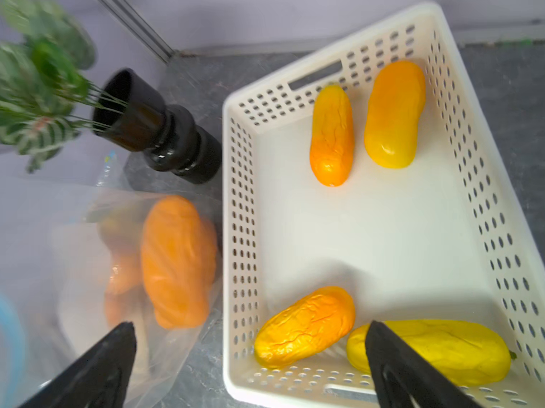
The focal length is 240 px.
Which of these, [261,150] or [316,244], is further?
[261,150]

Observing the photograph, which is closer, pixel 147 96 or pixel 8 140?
pixel 8 140

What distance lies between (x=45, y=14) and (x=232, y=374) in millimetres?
427

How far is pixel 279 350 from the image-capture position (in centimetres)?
25.4

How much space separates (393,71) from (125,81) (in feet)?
1.08

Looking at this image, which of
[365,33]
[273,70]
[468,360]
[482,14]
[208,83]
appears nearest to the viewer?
[468,360]

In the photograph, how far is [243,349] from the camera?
0.27 meters

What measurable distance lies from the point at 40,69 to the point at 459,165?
0.41m

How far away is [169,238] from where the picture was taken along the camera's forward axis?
277mm

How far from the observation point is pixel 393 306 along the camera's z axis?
0.867 ft

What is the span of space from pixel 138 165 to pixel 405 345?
57.6cm

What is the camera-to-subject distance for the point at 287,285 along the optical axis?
0.32 meters

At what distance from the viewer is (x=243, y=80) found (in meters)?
0.44

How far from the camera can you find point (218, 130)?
0.44 metres

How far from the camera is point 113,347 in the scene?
77 mm

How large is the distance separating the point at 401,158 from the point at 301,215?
0.13 metres

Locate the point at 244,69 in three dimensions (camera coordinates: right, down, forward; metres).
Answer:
(-0.055, -0.236, 0.449)

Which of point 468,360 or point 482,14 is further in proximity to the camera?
point 482,14

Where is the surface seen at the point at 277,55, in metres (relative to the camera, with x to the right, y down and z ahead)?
(0.007, -0.243, 0.423)

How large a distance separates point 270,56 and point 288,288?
36.8 cm

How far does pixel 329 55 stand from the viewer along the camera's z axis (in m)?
0.28

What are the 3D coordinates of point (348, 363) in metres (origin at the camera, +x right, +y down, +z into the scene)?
(0.079, 0.159, 0.269)

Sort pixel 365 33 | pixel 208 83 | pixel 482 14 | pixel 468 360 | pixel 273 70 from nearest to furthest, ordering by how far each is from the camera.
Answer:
pixel 468 360
pixel 365 33
pixel 482 14
pixel 273 70
pixel 208 83
